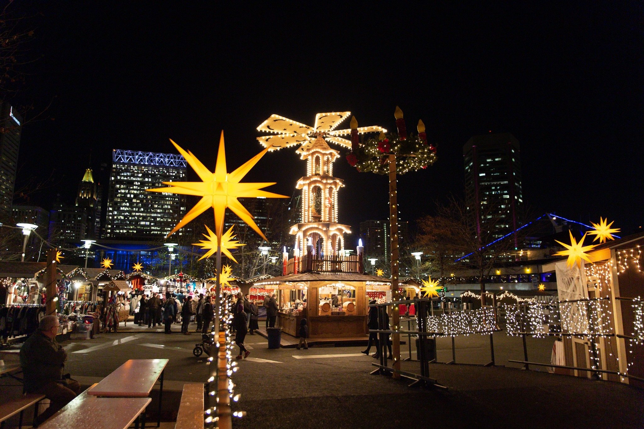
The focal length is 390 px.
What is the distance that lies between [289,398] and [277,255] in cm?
3427

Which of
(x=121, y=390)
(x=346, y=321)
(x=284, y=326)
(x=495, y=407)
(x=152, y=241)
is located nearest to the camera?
(x=121, y=390)

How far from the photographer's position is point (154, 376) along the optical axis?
529 cm

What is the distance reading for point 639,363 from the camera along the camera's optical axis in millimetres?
7395

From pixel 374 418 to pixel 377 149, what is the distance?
577 centimetres

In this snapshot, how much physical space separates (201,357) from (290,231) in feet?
34.2

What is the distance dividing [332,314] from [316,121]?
11254 millimetres

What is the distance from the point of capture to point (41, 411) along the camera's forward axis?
19.8 feet

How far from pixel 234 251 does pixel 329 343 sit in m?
23.1

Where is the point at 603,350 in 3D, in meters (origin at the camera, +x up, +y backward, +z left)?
(-2.83, -8.16, -5.83)

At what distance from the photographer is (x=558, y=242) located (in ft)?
29.1

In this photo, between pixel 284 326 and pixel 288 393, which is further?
pixel 284 326

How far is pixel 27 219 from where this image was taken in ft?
54.5

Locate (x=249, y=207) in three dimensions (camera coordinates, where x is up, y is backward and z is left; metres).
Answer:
(0.71, -40.38, 7.47)

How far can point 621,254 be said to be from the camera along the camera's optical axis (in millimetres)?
7934

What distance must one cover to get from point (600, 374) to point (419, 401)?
15.9 feet

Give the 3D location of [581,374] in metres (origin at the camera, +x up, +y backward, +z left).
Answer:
(-3.60, -8.84, -5.82)

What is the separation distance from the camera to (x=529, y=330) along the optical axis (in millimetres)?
15125

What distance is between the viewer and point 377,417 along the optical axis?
5.16m

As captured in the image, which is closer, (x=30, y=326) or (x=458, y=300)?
(x=30, y=326)

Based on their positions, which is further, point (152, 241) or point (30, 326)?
point (152, 241)

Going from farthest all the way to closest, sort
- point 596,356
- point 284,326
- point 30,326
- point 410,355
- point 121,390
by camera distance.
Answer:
point 284,326 → point 30,326 → point 410,355 → point 596,356 → point 121,390

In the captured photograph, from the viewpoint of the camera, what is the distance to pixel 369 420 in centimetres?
505
